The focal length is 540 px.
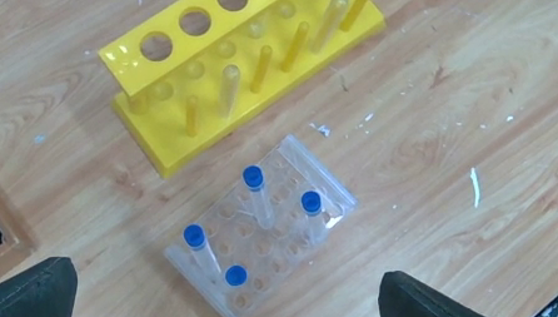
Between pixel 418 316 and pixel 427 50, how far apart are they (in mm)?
413

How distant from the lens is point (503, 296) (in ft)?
1.47

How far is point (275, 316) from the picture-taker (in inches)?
16.33

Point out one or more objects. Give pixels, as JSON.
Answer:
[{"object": "clear rack", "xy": [275, 247]}]

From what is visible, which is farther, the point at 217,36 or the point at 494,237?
the point at 494,237

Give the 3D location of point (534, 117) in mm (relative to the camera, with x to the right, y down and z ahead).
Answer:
(221, -35, 497)

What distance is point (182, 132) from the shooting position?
16.84 inches

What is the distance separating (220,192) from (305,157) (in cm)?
7.4

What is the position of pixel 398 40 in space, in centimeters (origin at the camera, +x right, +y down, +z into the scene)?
(10.3, -10.2, 49.6)

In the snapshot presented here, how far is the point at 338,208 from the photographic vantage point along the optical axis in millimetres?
425

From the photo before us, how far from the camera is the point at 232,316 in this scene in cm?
38.3

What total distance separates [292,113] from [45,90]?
0.669ft

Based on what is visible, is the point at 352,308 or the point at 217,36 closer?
the point at 217,36

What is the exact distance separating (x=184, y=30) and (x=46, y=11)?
6.04 inches

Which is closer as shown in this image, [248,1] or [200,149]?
[248,1]

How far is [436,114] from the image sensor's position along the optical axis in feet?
1.58

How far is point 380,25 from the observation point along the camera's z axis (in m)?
0.49

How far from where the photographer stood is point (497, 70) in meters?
0.50
